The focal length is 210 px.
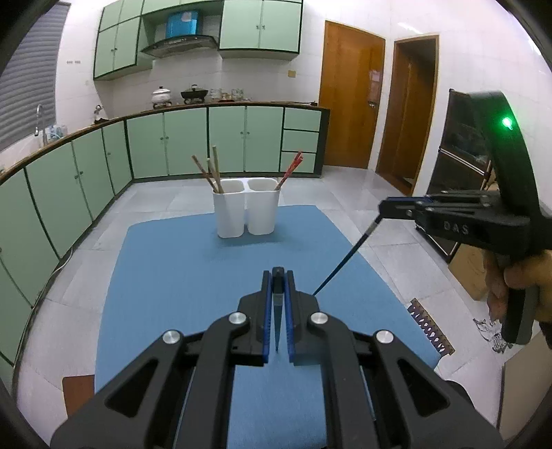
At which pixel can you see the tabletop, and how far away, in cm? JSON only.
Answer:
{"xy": [166, 276], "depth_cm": 38.4}

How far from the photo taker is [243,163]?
2.120 metres

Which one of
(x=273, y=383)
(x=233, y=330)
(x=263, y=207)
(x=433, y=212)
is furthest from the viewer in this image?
(x=263, y=207)

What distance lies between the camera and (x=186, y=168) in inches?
80.64

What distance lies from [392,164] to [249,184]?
3.006 m

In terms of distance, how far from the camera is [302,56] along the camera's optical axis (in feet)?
6.362

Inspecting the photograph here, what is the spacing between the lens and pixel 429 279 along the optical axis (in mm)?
1085

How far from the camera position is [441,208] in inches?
4.79

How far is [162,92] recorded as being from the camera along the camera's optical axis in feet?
5.565

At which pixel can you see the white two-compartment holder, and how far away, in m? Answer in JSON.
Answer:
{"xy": [246, 211], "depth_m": 0.508}

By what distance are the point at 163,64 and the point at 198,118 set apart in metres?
1.100

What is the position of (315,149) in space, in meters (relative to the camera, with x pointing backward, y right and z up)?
(-2.116, 0.407, 0.818)

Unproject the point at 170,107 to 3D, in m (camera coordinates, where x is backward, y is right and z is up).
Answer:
(-1.657, -1.057, 1.168)

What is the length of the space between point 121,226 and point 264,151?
1.520m

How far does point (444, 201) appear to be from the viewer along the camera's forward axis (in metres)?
0.158

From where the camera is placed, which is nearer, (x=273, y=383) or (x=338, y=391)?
(x=338, y=391)

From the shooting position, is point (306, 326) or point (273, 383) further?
point (273, 383)

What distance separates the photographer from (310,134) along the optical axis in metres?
2.013

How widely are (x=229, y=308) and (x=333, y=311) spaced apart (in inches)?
7.34
